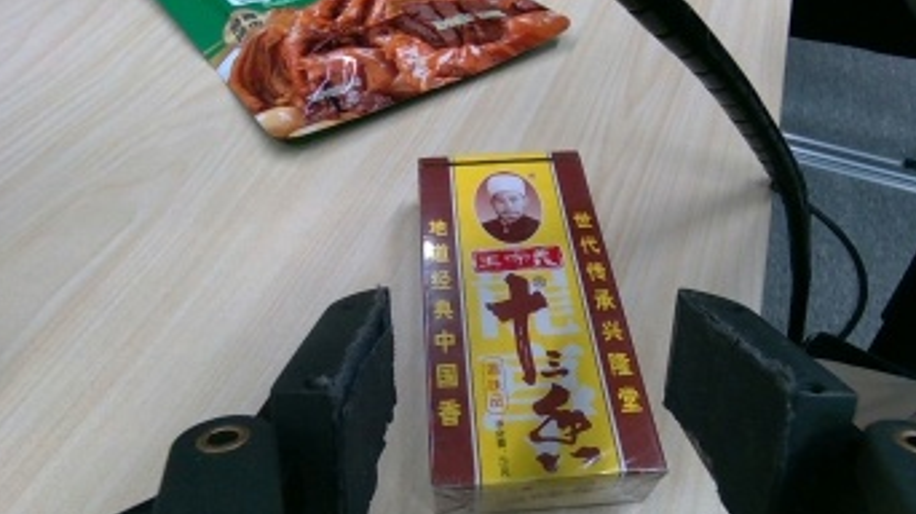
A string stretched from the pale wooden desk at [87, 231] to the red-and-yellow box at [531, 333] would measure 17.3 cm.
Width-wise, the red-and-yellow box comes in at 5.6 cm.
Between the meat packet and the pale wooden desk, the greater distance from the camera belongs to the meat packet.
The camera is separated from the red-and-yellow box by 16.4 cm.
